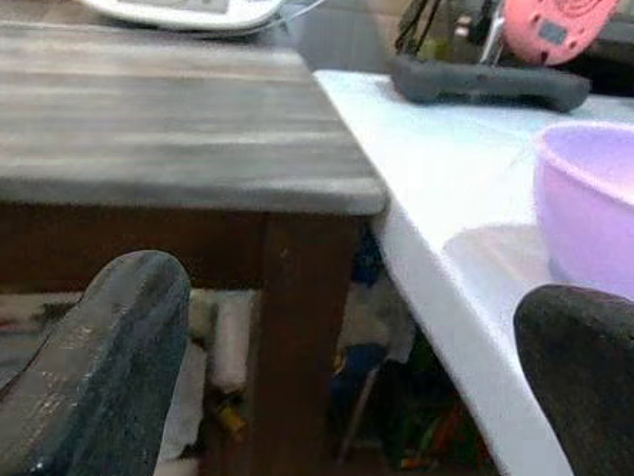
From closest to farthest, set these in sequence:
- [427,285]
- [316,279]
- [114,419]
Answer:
[114,419] < [427,285] < [316,279]

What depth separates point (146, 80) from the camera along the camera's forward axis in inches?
19.06

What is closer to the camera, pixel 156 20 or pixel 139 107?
pixel 139 107

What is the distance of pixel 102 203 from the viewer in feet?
1.04

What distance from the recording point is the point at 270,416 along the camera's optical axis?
0.45m

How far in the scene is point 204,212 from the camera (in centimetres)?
33.8

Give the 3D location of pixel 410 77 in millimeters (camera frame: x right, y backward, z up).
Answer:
(88, -546, 150)

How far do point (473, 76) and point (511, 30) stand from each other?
0.11 metres

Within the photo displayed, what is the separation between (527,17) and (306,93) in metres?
0.27

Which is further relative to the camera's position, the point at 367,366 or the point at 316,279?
the point at 367,366

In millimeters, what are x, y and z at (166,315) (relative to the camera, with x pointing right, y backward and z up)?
(-22, -86, -12)

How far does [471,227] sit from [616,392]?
9.78 inches

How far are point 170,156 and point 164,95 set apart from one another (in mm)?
128

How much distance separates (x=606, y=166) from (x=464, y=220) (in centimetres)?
7.7

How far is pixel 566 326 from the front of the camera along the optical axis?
8.8 centimetres

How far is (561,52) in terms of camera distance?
630 millimetres

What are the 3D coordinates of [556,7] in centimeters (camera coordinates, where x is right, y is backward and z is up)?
(25.1, -60.7, 24.1)

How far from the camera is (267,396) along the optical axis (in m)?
0.44

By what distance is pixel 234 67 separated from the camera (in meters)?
0.57

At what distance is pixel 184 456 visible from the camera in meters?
0.79

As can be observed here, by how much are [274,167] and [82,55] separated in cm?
29.2

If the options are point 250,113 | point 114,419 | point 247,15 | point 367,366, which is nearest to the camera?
point 114,419
